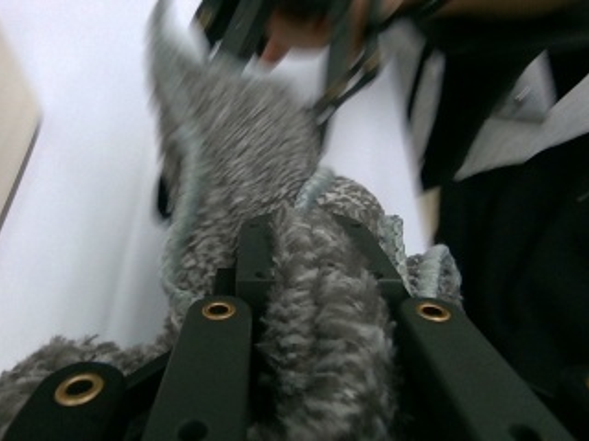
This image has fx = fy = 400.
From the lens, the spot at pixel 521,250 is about thirty-six centimetres away.
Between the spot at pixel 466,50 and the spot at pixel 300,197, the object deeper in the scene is the spot at pixel 466,50.
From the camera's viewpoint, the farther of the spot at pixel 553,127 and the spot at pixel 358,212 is the spot at pixel 553,127.
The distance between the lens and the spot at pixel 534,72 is one hundred forty-one centimetres.
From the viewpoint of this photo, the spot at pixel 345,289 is eight centimetres away.
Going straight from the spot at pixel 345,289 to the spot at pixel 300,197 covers five centimetres.
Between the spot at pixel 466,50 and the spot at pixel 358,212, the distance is thirty-two centimetres.
